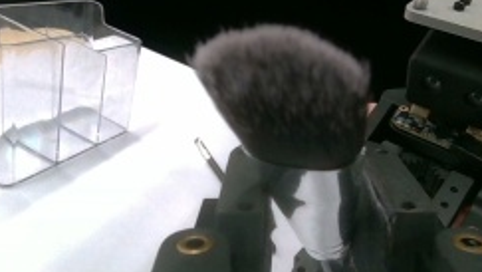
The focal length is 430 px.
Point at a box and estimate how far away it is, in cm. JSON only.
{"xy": [34, 62], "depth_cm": 25.9}
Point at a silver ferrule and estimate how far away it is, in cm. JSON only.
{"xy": [316, 195], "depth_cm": 7.9}
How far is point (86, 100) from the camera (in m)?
0.317
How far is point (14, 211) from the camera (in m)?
0.269
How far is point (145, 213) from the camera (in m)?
0.302
